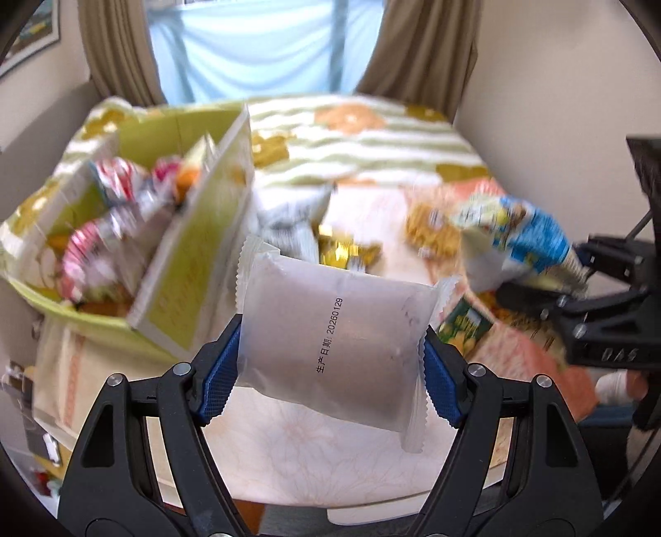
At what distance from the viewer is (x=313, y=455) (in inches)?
6.71

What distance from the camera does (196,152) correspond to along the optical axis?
0.249 m

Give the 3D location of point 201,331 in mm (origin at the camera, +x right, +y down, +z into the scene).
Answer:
(-120, 71, 207)

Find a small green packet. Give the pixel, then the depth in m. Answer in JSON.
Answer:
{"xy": [463, 331], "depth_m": 0.207}

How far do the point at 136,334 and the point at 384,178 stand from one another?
70.9cm

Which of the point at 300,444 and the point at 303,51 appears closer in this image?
the point at 300,444

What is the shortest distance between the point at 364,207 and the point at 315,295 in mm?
290

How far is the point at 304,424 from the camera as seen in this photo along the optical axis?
0.189 meters

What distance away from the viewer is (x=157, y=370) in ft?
0.628

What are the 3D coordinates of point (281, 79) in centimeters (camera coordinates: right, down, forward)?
(-27.9, -100.2, 117.8)

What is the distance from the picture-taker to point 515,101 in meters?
0.701

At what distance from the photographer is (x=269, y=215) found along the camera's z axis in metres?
0.250

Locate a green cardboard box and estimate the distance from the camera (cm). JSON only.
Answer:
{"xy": [194, 248], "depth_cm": 18.9}

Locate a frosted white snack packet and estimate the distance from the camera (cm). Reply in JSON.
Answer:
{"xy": [335, 335], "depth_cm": 10.0}

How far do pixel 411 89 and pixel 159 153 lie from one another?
1.331 meters

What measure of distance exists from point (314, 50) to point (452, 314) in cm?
146.8

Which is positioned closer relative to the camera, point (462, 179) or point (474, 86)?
point (462, 179)

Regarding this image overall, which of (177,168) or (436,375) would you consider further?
(177,168)

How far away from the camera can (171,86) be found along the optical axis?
1079 millimetres

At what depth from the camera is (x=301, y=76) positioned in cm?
117.8
